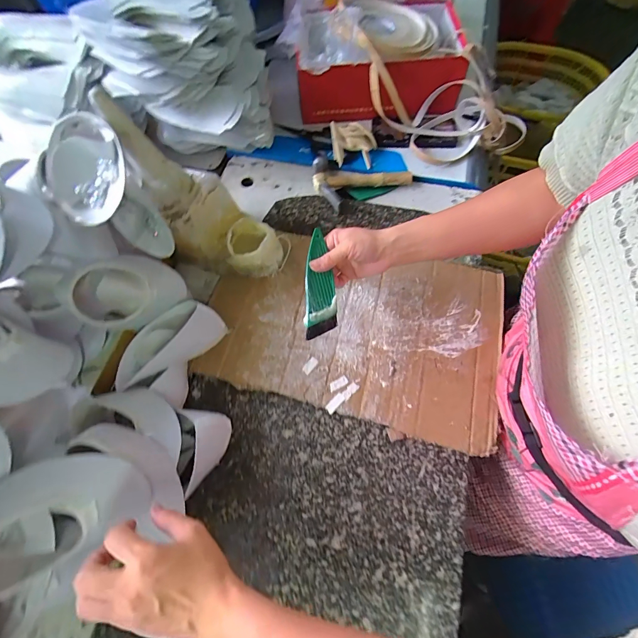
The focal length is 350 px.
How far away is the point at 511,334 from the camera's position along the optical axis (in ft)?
1.557

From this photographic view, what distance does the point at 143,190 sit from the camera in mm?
463

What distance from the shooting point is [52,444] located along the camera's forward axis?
0.417 metres

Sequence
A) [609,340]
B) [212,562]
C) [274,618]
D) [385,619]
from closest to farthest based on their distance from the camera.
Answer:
[609,340]
[274,618]
[212,562]
[385,619]

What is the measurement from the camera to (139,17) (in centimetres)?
56.4

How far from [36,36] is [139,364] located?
566mm

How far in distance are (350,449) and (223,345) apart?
0.746ft

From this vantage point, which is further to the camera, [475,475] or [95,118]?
[475,475]

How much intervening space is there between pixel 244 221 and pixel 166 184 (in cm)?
11.5

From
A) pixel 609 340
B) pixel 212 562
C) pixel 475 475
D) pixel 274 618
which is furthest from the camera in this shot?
pixel 475 475

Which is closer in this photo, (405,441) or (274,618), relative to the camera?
(274,618)

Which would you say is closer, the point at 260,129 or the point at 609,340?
the point at 609,340

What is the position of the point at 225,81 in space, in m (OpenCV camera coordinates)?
(-0.161, -0.409, 0.603)

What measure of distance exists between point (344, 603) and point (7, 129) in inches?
35.79

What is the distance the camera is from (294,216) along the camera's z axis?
61.9 cm

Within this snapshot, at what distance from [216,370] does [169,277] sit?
0.498ft

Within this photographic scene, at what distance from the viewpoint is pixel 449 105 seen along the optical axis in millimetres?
695

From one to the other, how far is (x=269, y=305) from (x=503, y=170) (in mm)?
1137

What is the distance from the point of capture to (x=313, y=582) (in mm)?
395

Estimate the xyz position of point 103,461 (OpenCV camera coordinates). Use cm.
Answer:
(-22.0, 14.5, 35.7)

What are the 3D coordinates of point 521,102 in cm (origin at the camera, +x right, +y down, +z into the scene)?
(81.5, -87.3, 140.5)

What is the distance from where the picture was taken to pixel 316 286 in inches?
16.79

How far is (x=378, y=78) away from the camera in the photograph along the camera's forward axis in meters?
0.610
